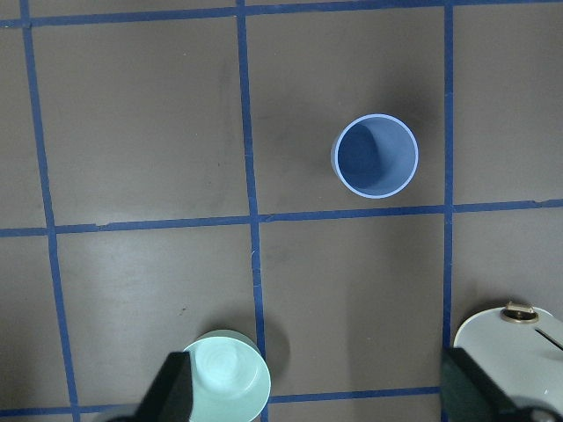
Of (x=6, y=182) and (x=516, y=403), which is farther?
(x=516, y=403)

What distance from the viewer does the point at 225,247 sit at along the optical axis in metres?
0.500

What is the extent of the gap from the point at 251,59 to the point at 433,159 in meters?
0.244

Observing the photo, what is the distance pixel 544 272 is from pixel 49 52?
0.648 metres

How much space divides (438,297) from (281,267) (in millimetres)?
201

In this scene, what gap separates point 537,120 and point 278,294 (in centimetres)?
37.5

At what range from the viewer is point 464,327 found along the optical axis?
0.512m

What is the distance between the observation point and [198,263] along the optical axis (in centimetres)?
50.3

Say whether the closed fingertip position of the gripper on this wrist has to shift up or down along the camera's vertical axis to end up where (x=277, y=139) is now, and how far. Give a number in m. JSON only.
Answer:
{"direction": "up", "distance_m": 0.142}

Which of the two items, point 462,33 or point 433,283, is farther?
point 433,283

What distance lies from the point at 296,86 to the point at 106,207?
0.873 ft

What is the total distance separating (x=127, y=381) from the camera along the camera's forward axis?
0.524m

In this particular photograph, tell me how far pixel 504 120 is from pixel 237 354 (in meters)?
0.432

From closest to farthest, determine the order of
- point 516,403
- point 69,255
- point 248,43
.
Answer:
point 248,43
point 69,255
point 516,403

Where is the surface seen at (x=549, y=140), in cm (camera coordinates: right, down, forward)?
(31.8, -8.5, 48.7)

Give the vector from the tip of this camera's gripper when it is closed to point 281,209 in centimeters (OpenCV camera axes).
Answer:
(-1.3, -5.9, 33.4)

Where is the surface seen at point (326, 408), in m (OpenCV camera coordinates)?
(0.057, 0.258, 0.534)

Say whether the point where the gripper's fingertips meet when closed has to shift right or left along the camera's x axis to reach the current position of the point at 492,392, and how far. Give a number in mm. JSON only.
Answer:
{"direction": "right", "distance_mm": 47}

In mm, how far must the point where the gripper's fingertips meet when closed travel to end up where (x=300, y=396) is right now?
414

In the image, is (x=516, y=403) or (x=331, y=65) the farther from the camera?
(x=516, y=403)

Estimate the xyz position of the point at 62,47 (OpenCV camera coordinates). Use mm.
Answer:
(-250, -186, 462)

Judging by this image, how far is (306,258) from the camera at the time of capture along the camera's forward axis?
1.654 feet

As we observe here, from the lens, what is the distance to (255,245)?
1.642 feet

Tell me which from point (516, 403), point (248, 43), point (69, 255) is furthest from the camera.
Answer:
point (516, 403)

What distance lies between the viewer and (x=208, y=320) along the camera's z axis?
514mm

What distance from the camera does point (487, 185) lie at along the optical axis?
1.622 ft

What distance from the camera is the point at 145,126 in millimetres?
477
